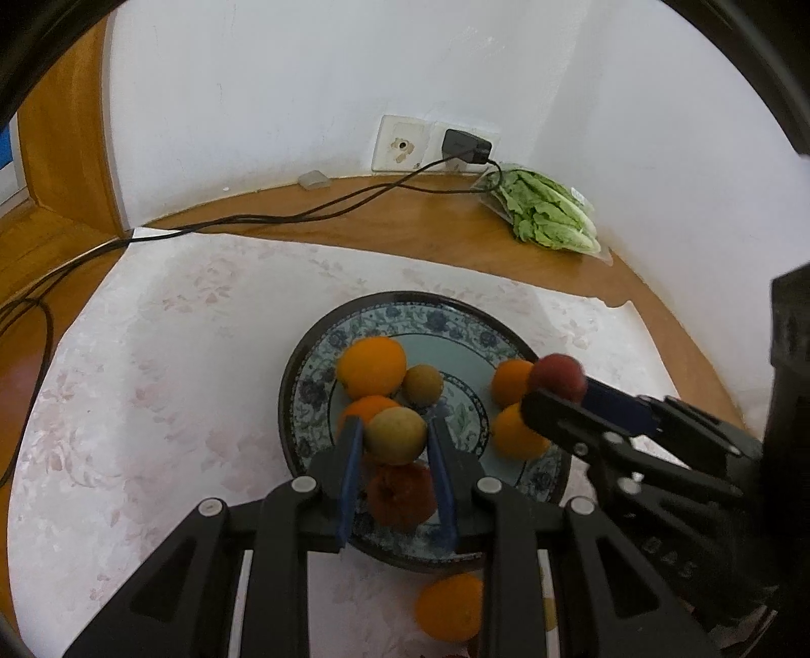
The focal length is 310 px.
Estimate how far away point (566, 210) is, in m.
0.37
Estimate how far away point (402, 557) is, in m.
0.11
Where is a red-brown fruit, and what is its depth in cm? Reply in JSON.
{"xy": [400, 496], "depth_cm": 11.4}
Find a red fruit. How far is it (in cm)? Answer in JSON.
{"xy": [558, 373], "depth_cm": 13.0}
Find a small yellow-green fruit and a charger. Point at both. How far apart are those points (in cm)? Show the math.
Small yellow-green fruit: at (395, 437), depth ≈ 11.2 cm
Charger: at (468, 147), depth ≈ 38.0 cm
Offset across the image ≈ 34.3 cm
Depth offset = 38.0 − 11.2 = 26.8 cm
Straight-line distance = √(offset across the image² + depth offset²) = √(34.3² + 26.8²) = 43.5 cm
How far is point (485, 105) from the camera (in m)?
0.39
